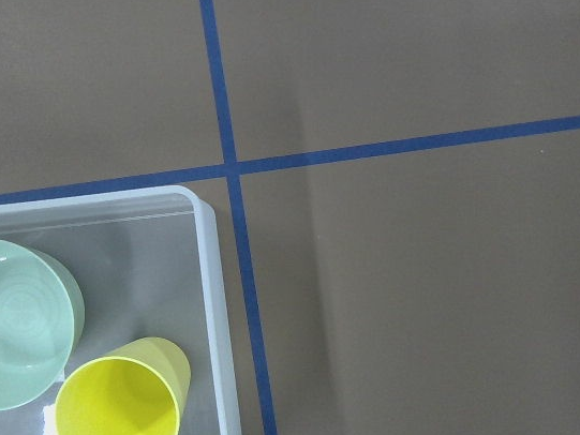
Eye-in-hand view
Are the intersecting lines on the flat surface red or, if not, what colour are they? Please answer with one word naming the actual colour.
Blue
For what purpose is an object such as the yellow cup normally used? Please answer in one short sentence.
It is normally used for holding a beverage to drink.
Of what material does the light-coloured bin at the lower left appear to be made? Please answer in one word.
Plastic
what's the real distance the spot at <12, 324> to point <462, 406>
I get 13.8 inches.
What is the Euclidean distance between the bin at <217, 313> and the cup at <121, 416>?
It comes to 4.8 inches.
